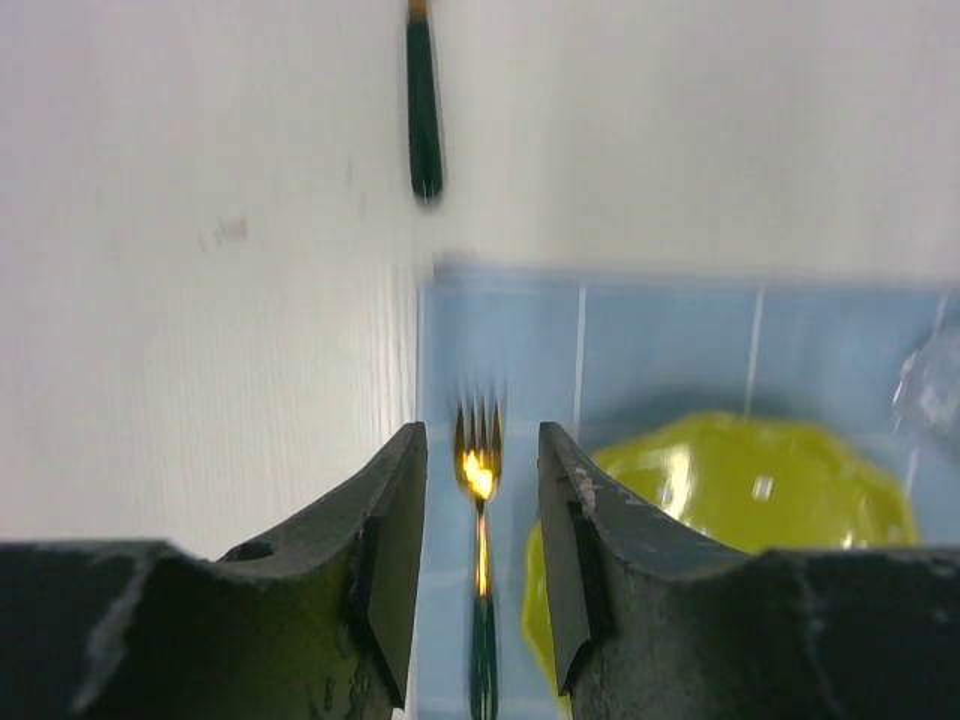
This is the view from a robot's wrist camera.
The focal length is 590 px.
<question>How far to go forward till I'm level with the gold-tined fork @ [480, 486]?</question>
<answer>2.4 in</answer>
